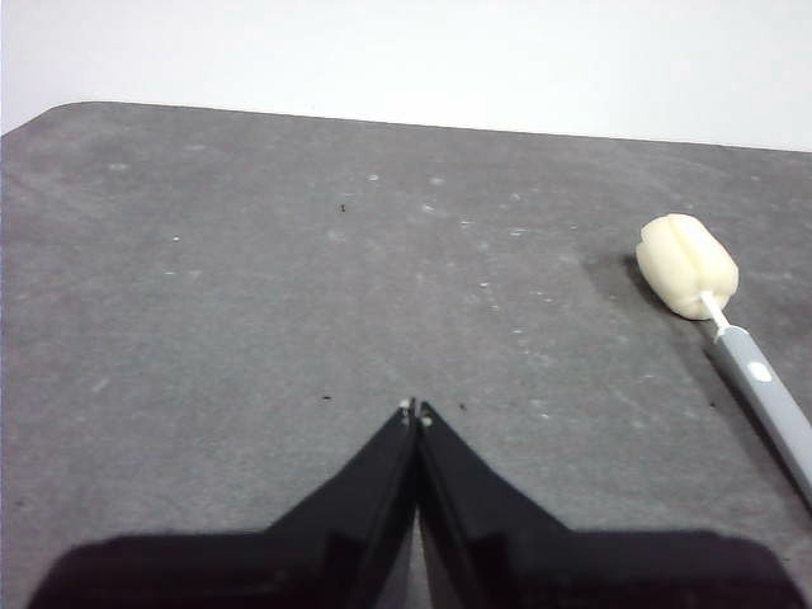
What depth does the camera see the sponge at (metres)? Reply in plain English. 0.394 m.
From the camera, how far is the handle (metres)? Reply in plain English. Depth: 0.307 m.
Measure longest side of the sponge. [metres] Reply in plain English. That's around 0.078 m.
